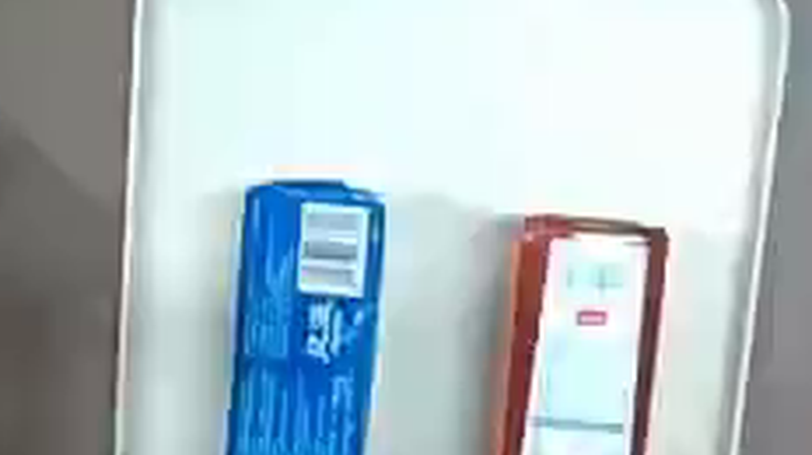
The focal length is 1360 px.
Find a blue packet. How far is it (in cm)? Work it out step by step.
Pixel: (309, 271)
Edge pixels: (234, 403), (370, 414)
Apparent size = sqrt((370 - 234)^2 + (414 - 403)^2) = 136 px
Physical size ≈ 5.3 cm
Depth = focal length * physical size / apparent size = 1360 * 5.3 / 136 = 53.0 cm
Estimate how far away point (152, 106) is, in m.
0.559
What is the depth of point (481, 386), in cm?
58.3
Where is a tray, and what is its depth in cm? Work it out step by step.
Pixel: (488, 75)
Edge pixels: (120, 338), (745, 381)
Apparent size = sqrt((745 - 120)^2 + (381 - 338)^2) = 626 px
Physical size ≈ 26.8 cm
Depth = focal length * physical size / apparent size = 1360 * 26.8 / 626 = 58.2 cm
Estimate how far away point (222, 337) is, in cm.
57.6
